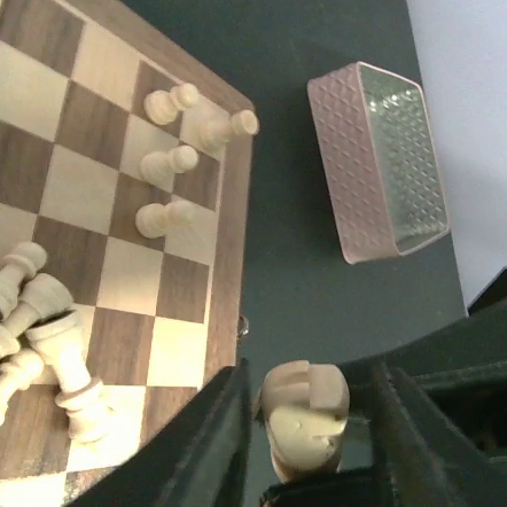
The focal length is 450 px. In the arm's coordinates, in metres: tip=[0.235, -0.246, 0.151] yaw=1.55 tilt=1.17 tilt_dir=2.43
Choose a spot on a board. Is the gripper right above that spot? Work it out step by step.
Board: pixel (53, 134)
Where the gripper would land: (37, 389)
Gap right in the image: about -0.015 m, after correcting for the viewing angle (in raw pixels, the point is right of the landing spot)
Gap up in the image: about 0.096 m
Image right, in the arm's axes = (cos(yaw), sin(yaw)) = (cos(1.55), sin(1.55)) = (0.021, 1.000)
Image up, in the arm's axes = (-sin(yaw), cos(yaw)) = (-1.000, 0.021)
Move = gap right * image right + gap up * image up = -0.015 * (0.021, 1.000) + 0.096 * (-1.000, 0.021) = (-0.096, -0.013) m
New position = tip + move = (0.235, -0.246) + (-0.096, -0.013) = (0.139, -0.259) m
Length of the move = sqrt((-0.096)^2 + (-0.013)^2) = 0.097 m
Lined up (within 0.02 m)? 0.097 >= 0.02, so no
